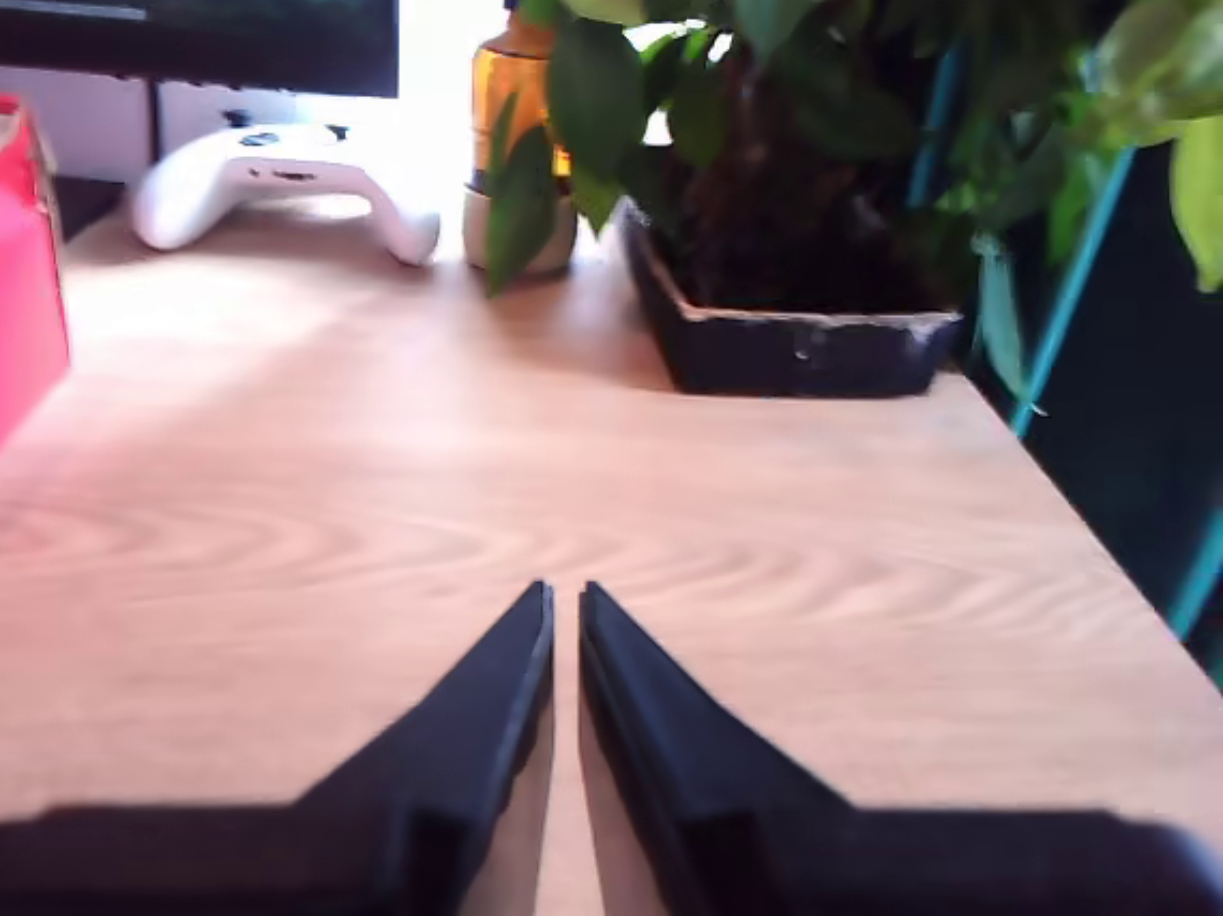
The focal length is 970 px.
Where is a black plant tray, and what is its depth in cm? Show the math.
Pixel: (715, 348)
Edge pixels: (638, 290), (925, 388)
Size in pixels = √((925 - 638)² + (388 - 290)²) = 303 px
Real size ≈ 13.5 cm
Distance = focal length × real size / size in pixels = 970 × 13.5 / 303 = 43.2 cm
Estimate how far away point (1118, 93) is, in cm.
32.7
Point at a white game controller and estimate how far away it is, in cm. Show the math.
Pixel: (224, 170)
Edge pixels: (141, 182), (428, 199)
Size in pixels = √((428 - 141)² + (199 - 182)²) = 288 px
Real size ≈ 14.5 cm
Distance = focal length × real size / size in pixels = 970 × 14.5 / 288 = 48.8 cm
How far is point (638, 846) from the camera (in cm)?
8.8
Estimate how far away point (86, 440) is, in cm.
36.1
